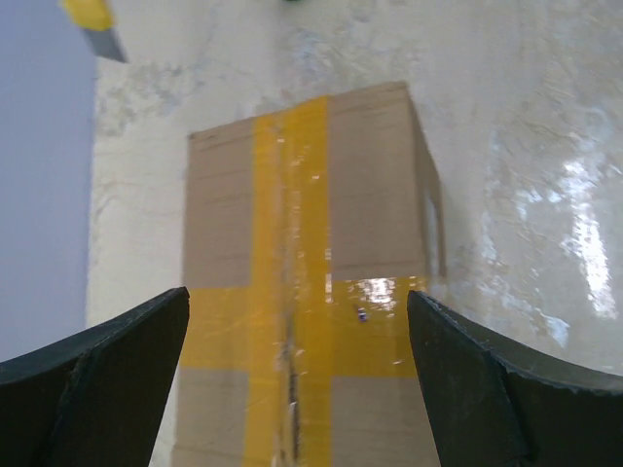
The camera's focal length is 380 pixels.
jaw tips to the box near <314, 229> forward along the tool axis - 6 cm
